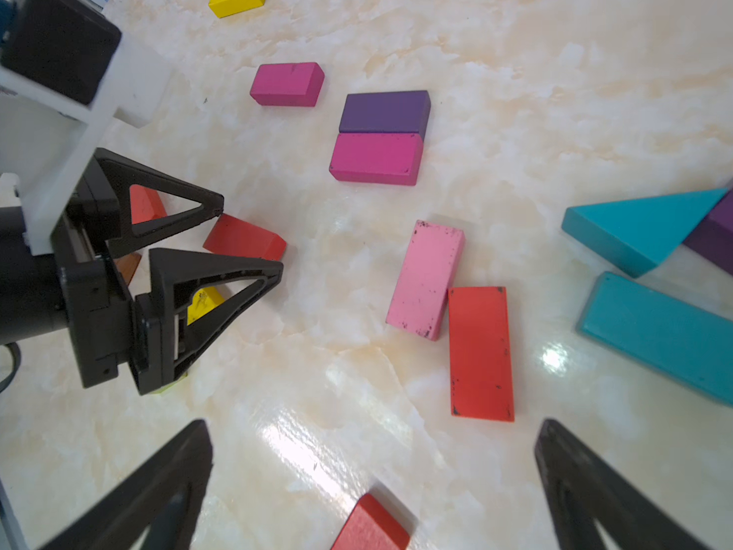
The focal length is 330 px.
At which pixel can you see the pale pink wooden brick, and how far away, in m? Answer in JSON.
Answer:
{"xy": [425, 278], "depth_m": 0.189}

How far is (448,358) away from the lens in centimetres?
19.0

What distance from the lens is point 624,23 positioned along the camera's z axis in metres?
0.189

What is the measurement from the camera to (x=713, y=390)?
135 mm

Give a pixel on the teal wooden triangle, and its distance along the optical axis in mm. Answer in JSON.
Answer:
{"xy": [638, 231], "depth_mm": 141}

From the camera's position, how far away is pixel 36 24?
3.88 inches

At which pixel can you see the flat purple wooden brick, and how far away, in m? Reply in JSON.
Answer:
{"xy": [385, 113], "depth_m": 0.221}

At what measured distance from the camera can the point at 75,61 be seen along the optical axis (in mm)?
109

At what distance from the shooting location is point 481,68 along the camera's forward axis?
217 millimetres

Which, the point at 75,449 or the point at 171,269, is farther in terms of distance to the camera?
the point at 75,449

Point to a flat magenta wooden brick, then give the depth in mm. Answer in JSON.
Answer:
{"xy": [376, 157], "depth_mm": 217}

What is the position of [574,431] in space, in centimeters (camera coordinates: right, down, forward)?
(10.0, 6.9, 16.2)

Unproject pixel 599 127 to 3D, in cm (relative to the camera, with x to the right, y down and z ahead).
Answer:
(13.3, -7.9, 18.3)

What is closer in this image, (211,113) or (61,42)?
(61,42)

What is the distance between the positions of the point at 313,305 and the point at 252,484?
0.110 meters

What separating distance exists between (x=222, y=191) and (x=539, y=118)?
24.8cm

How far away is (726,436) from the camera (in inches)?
5.59

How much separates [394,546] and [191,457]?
0.128 metres

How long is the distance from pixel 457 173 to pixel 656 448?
0.531ft

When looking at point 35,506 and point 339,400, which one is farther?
point 35,506

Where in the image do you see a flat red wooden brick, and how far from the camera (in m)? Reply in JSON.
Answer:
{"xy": [480, 353], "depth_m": 0.170}

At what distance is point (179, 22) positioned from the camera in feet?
1.221
